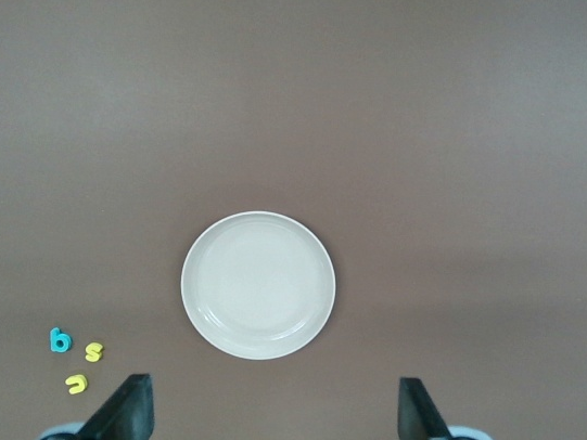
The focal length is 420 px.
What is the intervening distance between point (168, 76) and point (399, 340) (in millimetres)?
459

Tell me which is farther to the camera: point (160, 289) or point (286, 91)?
point (160, 289)

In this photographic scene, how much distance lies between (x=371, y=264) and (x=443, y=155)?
168mm

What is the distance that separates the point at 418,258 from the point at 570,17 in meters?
0.347

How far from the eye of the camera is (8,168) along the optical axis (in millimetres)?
553

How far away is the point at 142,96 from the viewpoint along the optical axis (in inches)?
21.03

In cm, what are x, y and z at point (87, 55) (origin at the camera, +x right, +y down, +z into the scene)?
(-25.4, -20.3, 53.0)

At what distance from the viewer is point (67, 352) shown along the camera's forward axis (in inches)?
23.11

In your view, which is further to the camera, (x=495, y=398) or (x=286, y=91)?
(x=495, y=398)

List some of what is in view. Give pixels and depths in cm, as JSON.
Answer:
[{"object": "beige plate", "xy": [259, 286], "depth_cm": 56.0}]

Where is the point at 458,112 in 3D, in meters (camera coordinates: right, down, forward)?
(0.207, -0.135, 0.523)

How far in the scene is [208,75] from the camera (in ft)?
1.731

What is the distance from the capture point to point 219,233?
544mm

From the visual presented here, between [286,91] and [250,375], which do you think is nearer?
[286,91]

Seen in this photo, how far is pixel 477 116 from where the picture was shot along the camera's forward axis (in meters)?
0.523

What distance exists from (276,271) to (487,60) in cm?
37.6

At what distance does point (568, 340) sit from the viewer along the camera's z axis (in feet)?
1.831

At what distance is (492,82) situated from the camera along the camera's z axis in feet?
1.696
